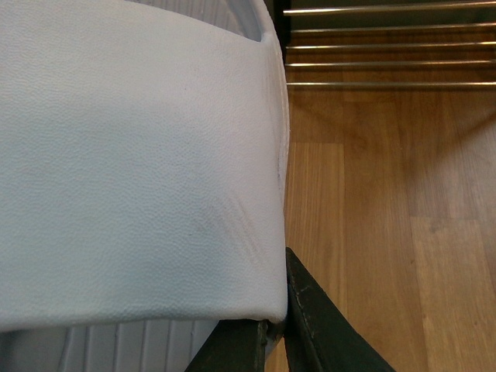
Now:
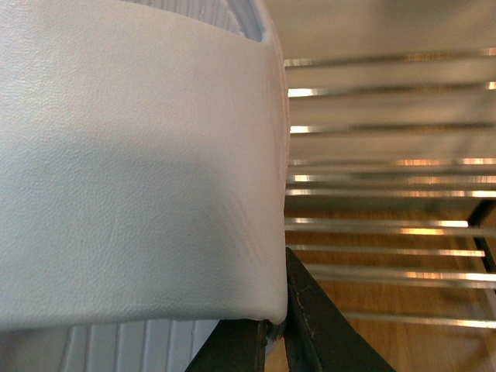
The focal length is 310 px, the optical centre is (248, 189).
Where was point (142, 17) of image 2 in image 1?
moved
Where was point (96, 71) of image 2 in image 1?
moved
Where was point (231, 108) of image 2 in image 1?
moved
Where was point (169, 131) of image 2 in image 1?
moved
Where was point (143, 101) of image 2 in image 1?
moved
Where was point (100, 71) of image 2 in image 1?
moved
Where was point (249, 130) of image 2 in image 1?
moved
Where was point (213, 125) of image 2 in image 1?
moved
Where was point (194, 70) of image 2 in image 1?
moved
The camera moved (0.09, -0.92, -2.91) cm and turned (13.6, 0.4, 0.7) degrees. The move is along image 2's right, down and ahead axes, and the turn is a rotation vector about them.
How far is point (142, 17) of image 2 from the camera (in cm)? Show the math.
Match in image 1: it moved, so can't triangulate
Depth ≈ 6.8 cm
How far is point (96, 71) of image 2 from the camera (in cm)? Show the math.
Match in image 1: it moved, so can't triangulate
Depth ≈ 6.2 cm
